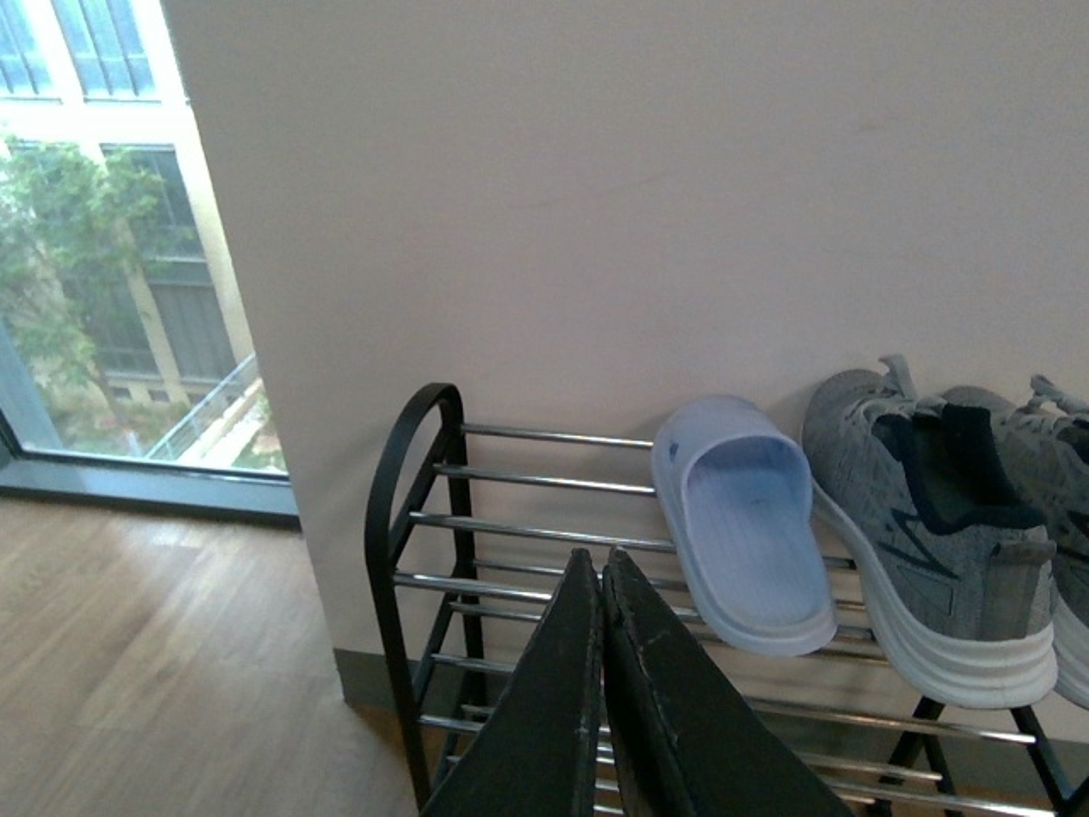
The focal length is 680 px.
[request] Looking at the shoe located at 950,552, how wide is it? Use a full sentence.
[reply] The true width of the shoe located at 950,552 is 92 millimetres.
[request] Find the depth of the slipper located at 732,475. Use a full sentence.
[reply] From where the picture was taken, the slipper located at 732,475 is about 480 millimetres away.
